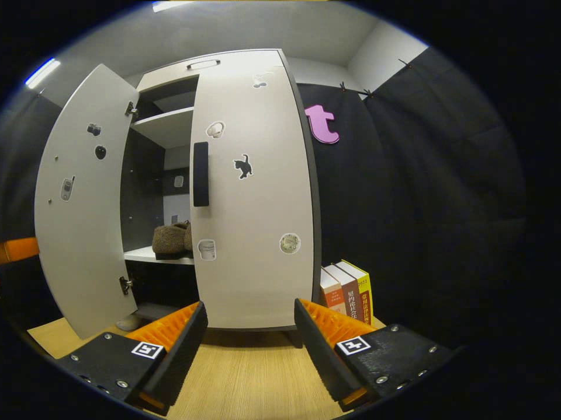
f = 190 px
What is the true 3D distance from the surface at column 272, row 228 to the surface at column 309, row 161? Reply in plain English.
It comes to 17.9 cm.

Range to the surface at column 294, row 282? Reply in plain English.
Its depth is about 37.5 cm.

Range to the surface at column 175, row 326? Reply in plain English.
About 8.8 cm from the camera.

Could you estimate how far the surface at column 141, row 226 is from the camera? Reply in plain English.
49.7 cm.

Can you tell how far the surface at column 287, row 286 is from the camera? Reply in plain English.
Maybe 37.4 cm.

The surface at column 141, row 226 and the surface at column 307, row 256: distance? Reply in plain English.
It comes to 53.9 cm.

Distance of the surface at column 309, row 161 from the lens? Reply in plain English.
About 38.7 cm.

